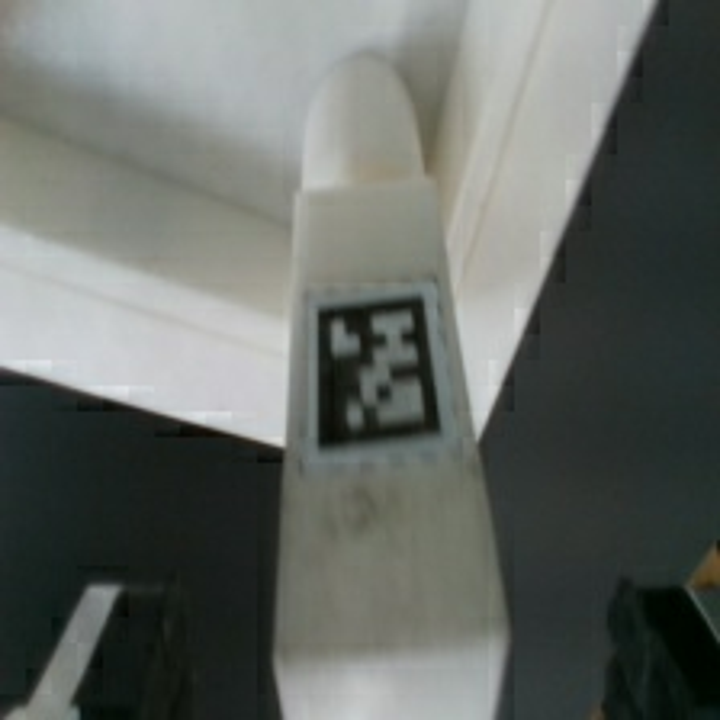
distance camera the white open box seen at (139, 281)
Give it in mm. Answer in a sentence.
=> The image puts the white open box seen at (139, 281) at a depth of 129 millimetres.
